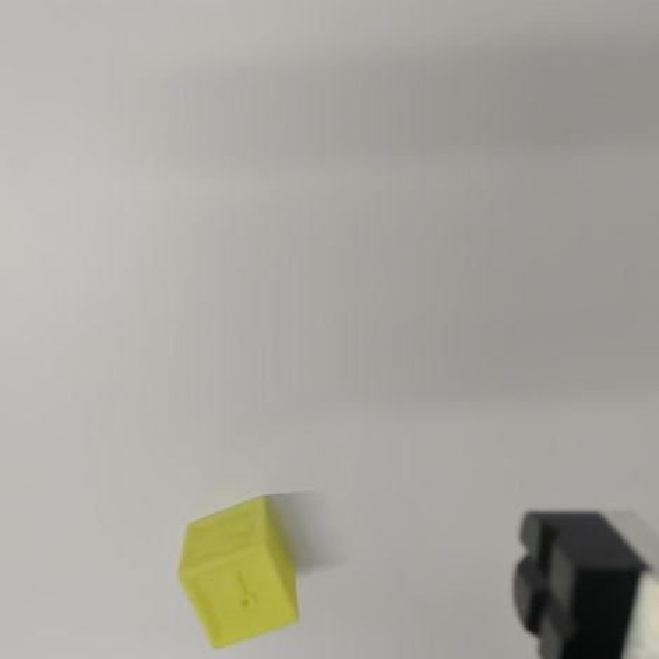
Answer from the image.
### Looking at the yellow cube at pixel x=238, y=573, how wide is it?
6.5 cm

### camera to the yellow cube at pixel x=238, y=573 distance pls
40.3 cm

